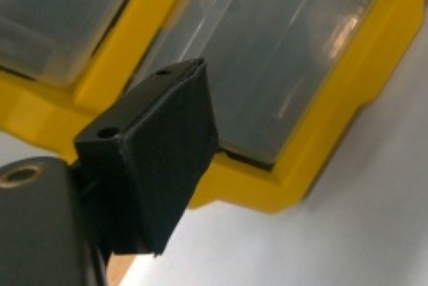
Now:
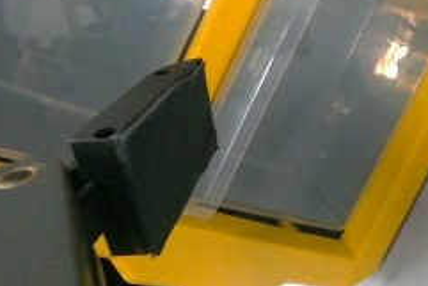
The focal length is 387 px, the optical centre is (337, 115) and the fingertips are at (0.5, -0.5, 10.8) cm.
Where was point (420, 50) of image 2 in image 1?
[352, 11]
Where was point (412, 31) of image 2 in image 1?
out of view
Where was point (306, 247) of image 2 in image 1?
[237, 170]
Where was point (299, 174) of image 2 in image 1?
[232, 110]
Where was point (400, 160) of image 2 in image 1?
[327, 104]
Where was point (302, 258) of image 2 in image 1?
[234, 179]
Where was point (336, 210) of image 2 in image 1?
[268, 146]
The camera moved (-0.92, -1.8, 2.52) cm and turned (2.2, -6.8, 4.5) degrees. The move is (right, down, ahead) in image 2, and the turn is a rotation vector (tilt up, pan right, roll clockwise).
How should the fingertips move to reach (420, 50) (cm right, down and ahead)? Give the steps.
Match in image 1: (352, 11)
Lens distortion: small
With the camera's turn undone = (352, 11) rotated by (-2.2, 6.8, -4.5) degrees = (390, 23)
Disparity in x = 390 - 420 = -30 px
Pixels from centre = 390 - 337 = 53 px
Depth = (focal length · move right - pixels from centre · move ahead) / disparity = (387 · (-0.92) - 53 · 2.52) / (-30) = (-356.04 - 133.56) / (-30) = -489.6 / (-30) = 16.3 cm
Right of the camera = (x - centre x) · depth / focal length = (420 - 337) · 16.3 / 387 = 3.5 cm
Down from the camera = (y - centre y) · depth / focal length = (50 - 115) · 16.3 / 387 = -2.7 cm
Offset = (right, down, depth) - fingertips = (3.5, -2.7, 16.3) - (0.5, -0.5, 10.8) = (3.0, -2.2, 5.5) cm
Is that point where the fingertips would close? no
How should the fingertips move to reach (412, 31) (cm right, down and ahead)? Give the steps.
Match in image 1: out of view, so can't triangulate
Depth by eye ≈ 16.2 cm
Right of the camera = (x - centre x) · depth / focal length = (412 - 337) · 16.2 / 387 = 3.1 cm
Down from the camera = (y - centre y) · depth / focal length = (31 - 115) · 16.2 / 387 = -3.5 cm
Offset = (right, down, depth) - fingertips = (3.1, -3.5, 16.2) - (0.5, -0.5, 10.8) = (2.6, -3.0, 5.4) cm
Is that point where the fingertips would close? no
